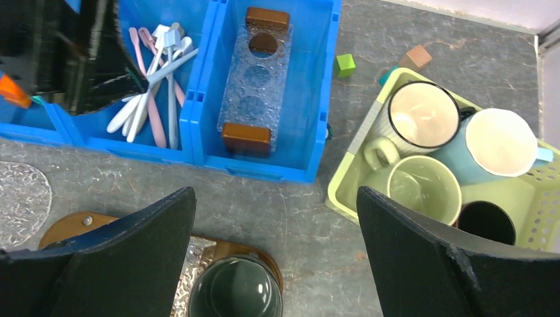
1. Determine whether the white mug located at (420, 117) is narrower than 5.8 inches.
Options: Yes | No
Yes
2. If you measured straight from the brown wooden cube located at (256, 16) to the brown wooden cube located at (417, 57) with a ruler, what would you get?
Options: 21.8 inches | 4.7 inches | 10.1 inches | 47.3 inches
10.1 inches
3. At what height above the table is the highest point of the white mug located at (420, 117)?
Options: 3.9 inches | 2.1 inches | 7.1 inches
3.9 inches
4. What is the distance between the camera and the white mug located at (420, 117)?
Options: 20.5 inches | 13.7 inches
13.7 inches
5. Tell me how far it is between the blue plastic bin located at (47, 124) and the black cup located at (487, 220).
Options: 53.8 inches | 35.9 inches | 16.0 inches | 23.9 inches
23.9 inches
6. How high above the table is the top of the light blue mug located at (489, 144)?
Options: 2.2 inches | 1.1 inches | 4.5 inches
4.5 inches
